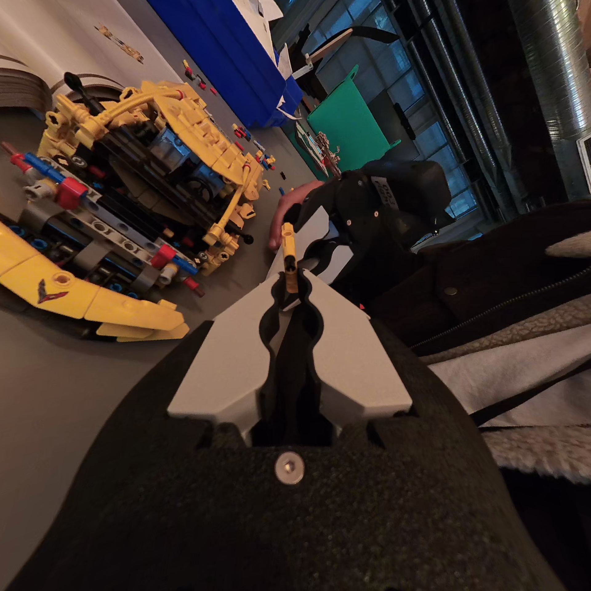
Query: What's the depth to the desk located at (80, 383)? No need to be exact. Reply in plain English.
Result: The depth of the desk located at (80, 383) is 0.11 metres.
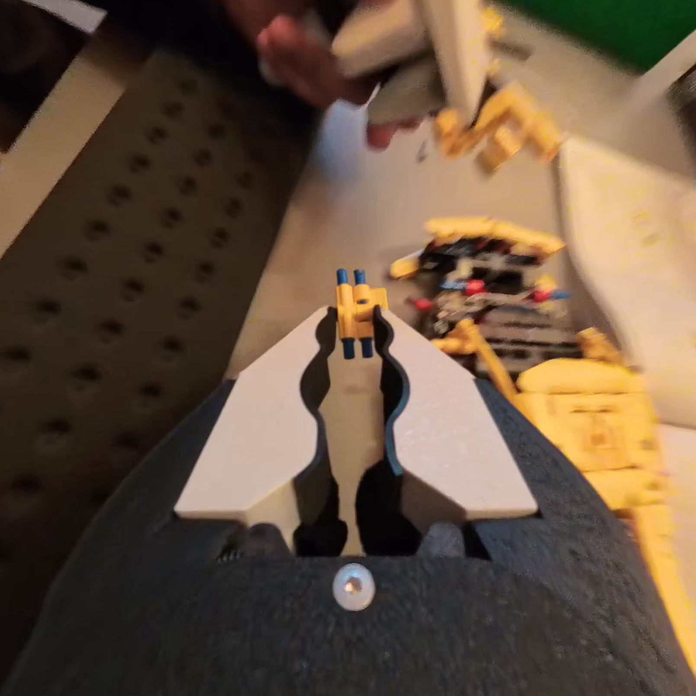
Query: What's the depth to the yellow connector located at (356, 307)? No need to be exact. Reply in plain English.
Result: The depth of the yellow connector located at (356, 307) is 0.15 metres.
